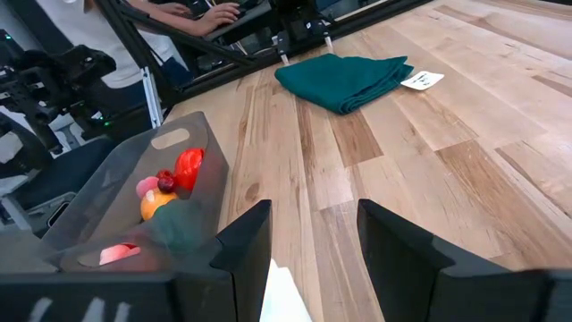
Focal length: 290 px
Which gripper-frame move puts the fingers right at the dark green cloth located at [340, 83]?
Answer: Right 7 cm, up 1 cm, forward 38 cm
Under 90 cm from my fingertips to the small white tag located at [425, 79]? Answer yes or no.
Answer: Yes
